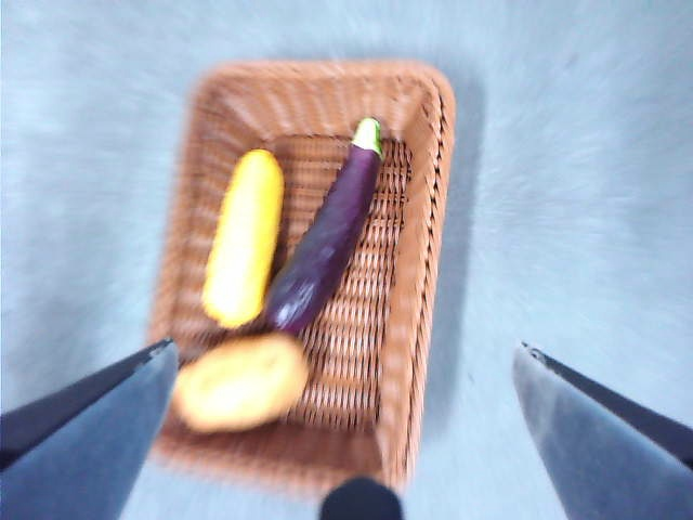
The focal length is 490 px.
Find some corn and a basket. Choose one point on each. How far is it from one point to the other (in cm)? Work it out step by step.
Corn: at (244, 252), depth ≈ 34.4 cm
Basket: at (425, 217), depth ≈ 31.1 cm
Difference in the image plane ≈ 12.5 cm
Depth difference = 34.4 - 31.1 = 3.3 cm
Straight-line distance = √(difference in the image plane² + depth difference²) = √(12.5² + 3.3²) = 12.9 cm
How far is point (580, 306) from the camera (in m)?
0.352
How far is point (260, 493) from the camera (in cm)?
6.1
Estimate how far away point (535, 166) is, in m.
0.373
